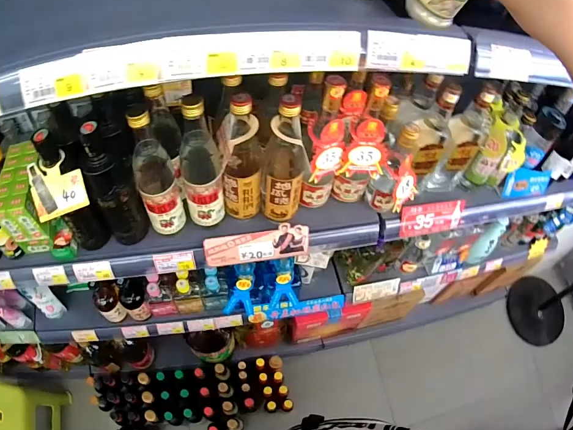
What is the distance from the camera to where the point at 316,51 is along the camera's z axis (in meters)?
0.340

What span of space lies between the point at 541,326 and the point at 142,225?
6.169ft

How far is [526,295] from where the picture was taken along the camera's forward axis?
1506 millimetres

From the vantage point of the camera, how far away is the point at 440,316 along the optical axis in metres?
1.454

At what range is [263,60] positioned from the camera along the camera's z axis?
1.089 ft

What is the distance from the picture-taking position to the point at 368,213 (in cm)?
69.8

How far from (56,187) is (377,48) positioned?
0.450m

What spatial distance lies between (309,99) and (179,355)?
3.589 ft

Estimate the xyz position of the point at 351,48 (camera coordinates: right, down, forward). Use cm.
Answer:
(6.2, -16.4, 34.0)

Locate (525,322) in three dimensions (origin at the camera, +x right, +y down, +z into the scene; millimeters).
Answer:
(1179, 547, 1543)

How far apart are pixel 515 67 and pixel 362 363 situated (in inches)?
53.38

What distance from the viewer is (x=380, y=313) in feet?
3.975

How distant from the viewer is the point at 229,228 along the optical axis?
2.127 ft

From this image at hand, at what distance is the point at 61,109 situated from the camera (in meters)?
0.490

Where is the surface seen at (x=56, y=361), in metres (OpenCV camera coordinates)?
(-0.836, 0.519, 1.087)

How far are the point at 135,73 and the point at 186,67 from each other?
4.9 centimetres

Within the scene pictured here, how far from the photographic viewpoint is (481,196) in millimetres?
743
